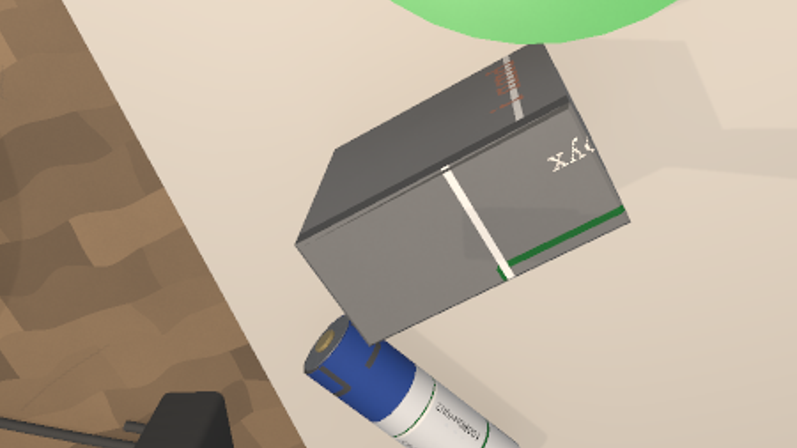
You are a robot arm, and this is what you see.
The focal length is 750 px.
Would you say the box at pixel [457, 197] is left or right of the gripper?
left
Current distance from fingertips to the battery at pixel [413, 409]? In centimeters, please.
12.5 centimeters
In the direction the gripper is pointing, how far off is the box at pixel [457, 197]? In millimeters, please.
57 millimeters
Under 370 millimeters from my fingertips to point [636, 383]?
yes
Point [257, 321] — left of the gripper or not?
yes
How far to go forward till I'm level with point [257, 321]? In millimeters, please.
114 millimeters
